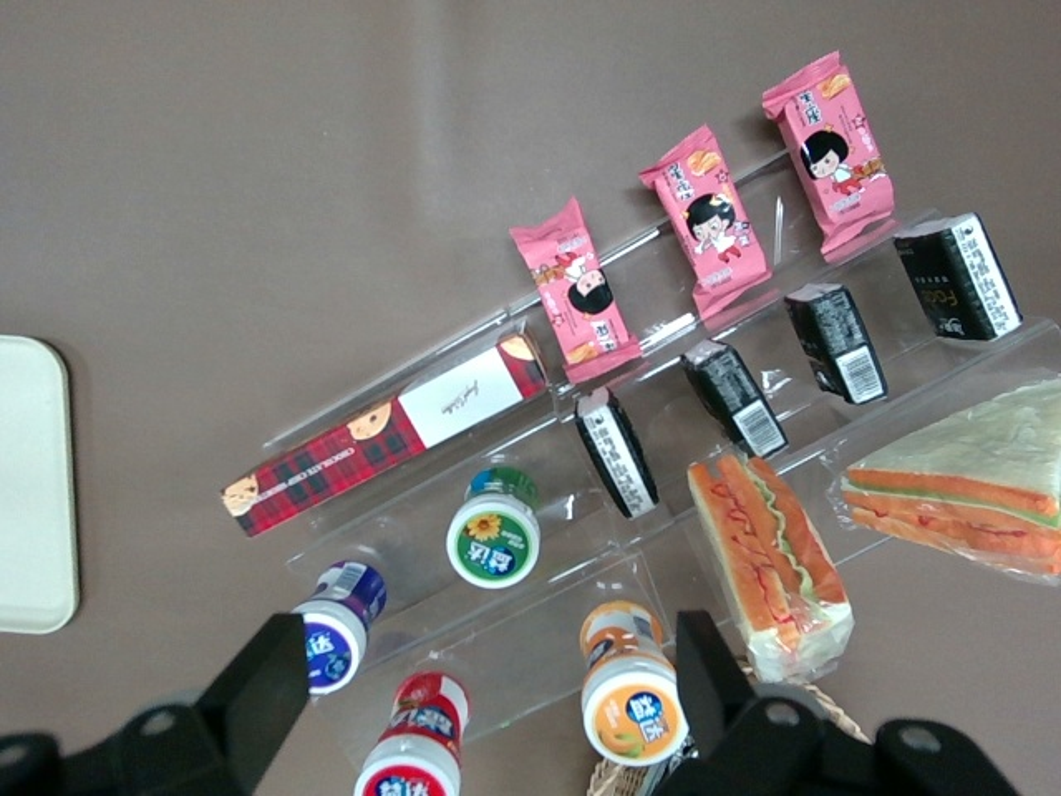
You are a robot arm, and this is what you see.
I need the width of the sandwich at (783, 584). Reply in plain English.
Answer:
Probably around 2.1 inches.
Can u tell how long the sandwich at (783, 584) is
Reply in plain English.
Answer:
Approximately 4.8 inches.
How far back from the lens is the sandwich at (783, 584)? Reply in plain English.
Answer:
I'd say 12.1 inches.
